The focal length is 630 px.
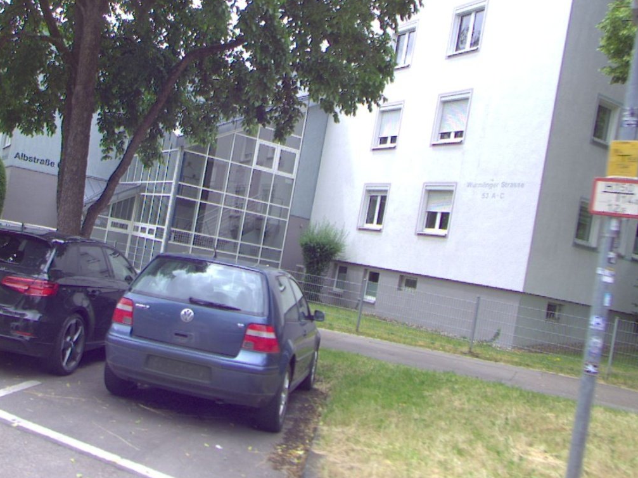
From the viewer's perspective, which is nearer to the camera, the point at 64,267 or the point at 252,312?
the point at 252,312

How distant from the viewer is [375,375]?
8.89m

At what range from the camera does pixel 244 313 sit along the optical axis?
5.24 metres

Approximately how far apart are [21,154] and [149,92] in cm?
1098

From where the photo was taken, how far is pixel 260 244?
22.9 meters

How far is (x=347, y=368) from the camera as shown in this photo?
9201 millimetres

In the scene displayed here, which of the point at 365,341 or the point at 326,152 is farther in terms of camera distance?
the point at 326,152

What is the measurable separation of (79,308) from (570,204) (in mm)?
14260

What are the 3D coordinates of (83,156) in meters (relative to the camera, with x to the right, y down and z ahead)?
(-4.43, -1.50, 11.29)

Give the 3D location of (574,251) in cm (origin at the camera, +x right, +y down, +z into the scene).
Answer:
(647, 30, 1751)

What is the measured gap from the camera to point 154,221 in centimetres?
2246

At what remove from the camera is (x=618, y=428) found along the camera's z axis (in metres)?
7.96

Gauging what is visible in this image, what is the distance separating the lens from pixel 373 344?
13104 mm

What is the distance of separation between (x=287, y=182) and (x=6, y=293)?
18274 millimetres

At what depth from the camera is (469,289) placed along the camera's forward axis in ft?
58.8

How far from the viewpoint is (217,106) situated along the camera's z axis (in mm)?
14156

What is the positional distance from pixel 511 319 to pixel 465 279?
5.68 feet

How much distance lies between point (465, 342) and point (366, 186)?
7.11 m

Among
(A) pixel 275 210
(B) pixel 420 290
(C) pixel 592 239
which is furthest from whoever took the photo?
(A) pixel 275 210

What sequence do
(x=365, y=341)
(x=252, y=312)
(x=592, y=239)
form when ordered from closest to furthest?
(x=252, y=312)
(x=365, y=341)
(x=592, y=239)

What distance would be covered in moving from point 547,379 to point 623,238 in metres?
9.16

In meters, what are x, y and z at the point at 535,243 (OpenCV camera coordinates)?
(5.24, 0.11, 16.59)
